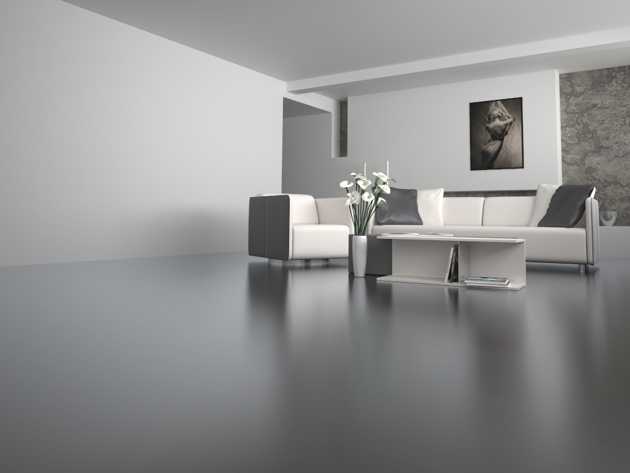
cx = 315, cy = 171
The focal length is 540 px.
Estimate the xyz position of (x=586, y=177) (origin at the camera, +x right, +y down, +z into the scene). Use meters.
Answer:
(3.66, 0.08, 7.32)

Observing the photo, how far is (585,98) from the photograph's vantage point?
7391 millimetres

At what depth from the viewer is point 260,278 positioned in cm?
397

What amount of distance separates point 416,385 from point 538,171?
6606 mm

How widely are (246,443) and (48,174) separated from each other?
465 centimetres

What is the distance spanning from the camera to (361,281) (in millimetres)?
3804

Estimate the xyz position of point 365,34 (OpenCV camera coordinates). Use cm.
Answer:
(57, -153, 608)

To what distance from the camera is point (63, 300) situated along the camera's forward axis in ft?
9.16

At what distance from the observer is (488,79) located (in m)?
7.87

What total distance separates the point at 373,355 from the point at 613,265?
479 centimetres

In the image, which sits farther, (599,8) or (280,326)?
(599,8)

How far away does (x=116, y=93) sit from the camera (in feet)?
18.7

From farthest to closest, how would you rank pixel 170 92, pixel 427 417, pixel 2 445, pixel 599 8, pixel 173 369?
pixel 170 92
pixel 599 8
pixel 173 369
pixel 427 417
pixel 2 445

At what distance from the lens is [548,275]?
4.39m

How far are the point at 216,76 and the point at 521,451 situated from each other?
6.41 metres

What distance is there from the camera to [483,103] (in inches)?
310

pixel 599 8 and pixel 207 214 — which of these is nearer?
pixel 599 8

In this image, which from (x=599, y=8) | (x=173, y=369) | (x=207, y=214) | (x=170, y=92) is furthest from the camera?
(x=207, y=214)

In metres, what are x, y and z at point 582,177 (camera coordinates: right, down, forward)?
(3.62, 0.08, 7.34)

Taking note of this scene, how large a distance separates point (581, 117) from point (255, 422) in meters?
7.40

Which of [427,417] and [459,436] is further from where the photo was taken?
[427,417]

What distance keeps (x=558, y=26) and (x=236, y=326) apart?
5.10m

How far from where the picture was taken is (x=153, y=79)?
610 centimetres
